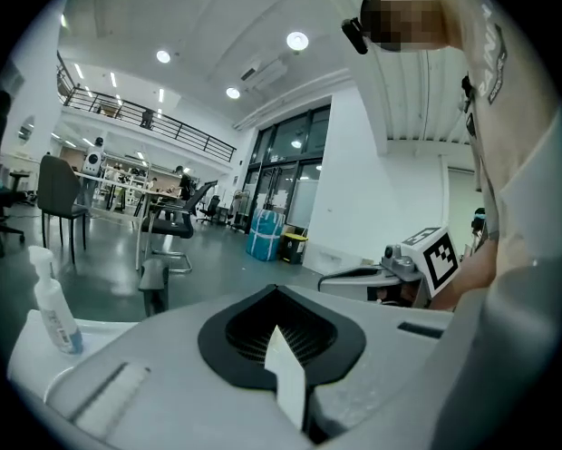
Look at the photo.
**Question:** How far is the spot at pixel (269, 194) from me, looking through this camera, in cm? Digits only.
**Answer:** 435.2

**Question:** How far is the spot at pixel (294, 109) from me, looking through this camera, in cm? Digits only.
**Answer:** 378.0

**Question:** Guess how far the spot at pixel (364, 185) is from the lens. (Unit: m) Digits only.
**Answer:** 2.247

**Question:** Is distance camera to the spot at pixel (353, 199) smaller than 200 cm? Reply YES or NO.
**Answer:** NO

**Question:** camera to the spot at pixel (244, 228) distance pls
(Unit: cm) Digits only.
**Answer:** 499.3

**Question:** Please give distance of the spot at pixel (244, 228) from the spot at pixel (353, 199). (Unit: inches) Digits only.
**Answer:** 149.9

